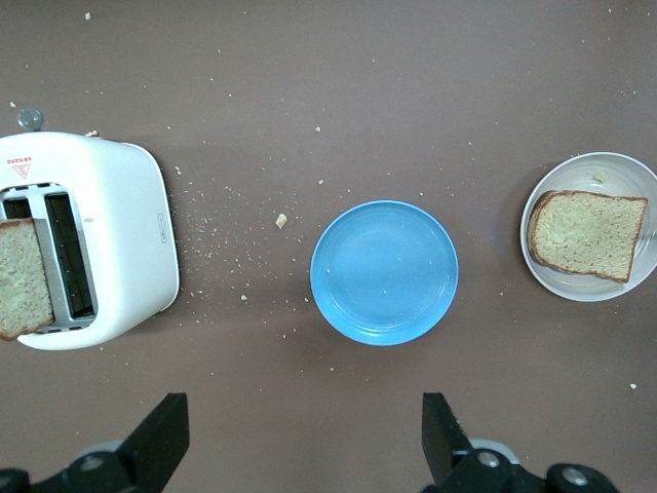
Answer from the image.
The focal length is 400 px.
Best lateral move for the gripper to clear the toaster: right.
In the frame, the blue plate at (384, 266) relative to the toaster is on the right.
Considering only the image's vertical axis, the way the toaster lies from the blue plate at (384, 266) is up.
